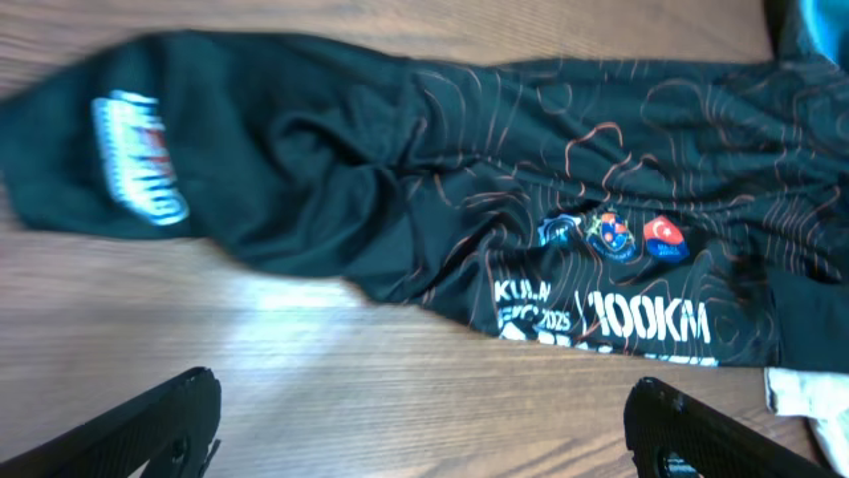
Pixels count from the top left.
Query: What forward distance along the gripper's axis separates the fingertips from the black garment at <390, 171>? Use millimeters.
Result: 180 millimetres forward.
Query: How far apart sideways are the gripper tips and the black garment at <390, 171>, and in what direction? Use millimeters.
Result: Around 21 millimetres to the left.
